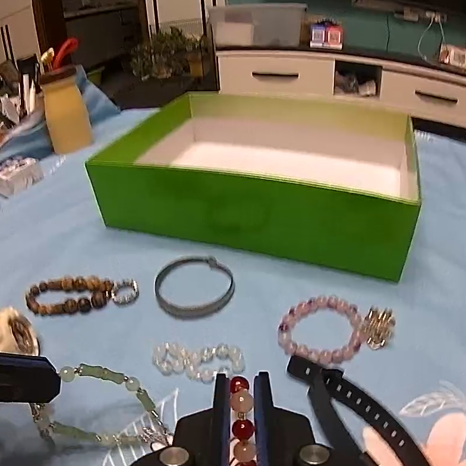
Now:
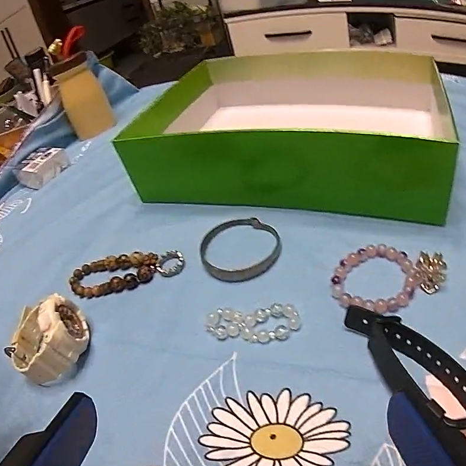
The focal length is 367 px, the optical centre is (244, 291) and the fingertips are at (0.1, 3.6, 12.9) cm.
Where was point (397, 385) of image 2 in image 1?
[333, 435]
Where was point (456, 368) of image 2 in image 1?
[393, 424]
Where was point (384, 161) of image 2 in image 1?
[346, 216]
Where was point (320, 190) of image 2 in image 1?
[281, 237]
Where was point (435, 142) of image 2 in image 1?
[397, 203]
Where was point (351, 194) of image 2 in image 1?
[310, 244]
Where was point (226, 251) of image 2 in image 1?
[181, 287]
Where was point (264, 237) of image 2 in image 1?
[219, 278]
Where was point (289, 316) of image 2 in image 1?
[234, 359]
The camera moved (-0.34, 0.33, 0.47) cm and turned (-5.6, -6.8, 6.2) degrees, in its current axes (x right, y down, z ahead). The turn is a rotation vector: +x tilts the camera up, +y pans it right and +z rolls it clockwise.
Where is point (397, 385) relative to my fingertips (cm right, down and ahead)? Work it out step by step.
In image 1: (333, 435)
Lens distortion: too large to triangulate
Depth by eye ~ 16.7 cm
Right of the camera ~ 7.7 cm
Down from the camera ~ 4.7 cm
From the fingertips = (right, down, depth) - fingertips = (7.7, 4.7, 16.7) - (0.1, 3.6, 12.9) = (7.6, 1.1, 3.8) cm
Between the fingers? no
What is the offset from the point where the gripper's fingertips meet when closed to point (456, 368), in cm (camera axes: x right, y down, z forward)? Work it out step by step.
In image 1: (393, 424)
Lens distortion: too large to triangulate
Depth by eye ~ 16.3 cm
Right of the camera ~ 10.9 cm
Down from the camera ~ 4.0 cm
From the fingertips = (right, down, depth) - fingertips = (10.9, 4.0, 16.3) - (0.1, 3.6, 12.9) = (10.8, 0.4, 3.4) cm
Between the fingers? no
